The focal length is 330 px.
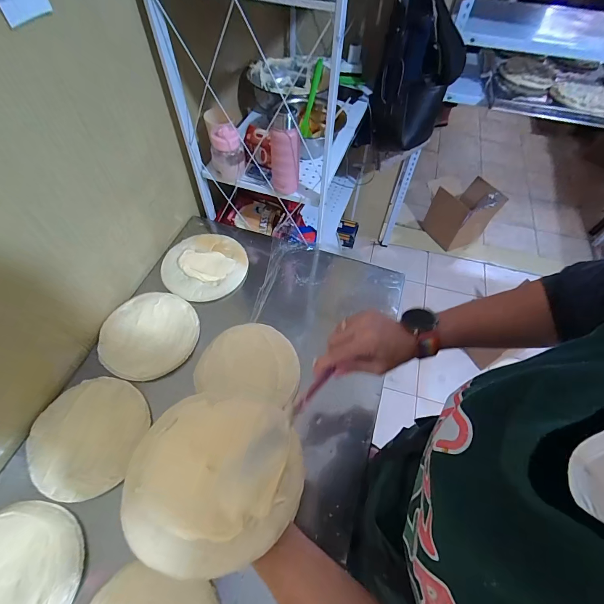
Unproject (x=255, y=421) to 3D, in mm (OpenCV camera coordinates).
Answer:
(-57, 147, 402)

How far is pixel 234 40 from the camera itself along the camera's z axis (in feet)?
2.887

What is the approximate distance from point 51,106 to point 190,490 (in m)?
0.544

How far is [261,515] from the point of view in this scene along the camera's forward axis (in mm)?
318

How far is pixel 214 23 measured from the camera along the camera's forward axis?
22.47 inches

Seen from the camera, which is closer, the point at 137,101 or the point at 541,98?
the point at 137,101

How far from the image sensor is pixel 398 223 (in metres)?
1.867

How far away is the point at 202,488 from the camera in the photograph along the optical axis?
32.9 cm

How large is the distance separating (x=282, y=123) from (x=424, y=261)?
1336 mm

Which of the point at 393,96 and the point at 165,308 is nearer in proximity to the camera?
the point at 165,308

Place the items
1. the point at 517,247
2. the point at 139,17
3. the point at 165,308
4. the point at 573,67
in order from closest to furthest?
the point at 139,17
the point at 165,308
the point at 573,67
the point at 517,247

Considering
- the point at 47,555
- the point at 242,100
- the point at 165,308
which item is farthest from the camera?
the point at 242,100

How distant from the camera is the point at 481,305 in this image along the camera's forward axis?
1.296 ft

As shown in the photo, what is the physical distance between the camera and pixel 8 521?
1.652 ft

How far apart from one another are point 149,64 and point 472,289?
64.05 inches

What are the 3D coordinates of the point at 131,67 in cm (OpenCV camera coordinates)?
(-30.0, -41.4, 57.7)

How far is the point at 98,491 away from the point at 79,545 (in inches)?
2.80

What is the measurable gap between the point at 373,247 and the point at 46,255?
1.512 metres

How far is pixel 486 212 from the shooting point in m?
1.642

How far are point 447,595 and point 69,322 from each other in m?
0.708

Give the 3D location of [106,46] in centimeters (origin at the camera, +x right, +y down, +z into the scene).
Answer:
(-31.2, -40.8, 52.1)

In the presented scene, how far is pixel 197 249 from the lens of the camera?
2.693 ft

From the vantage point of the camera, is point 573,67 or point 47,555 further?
point 573,67
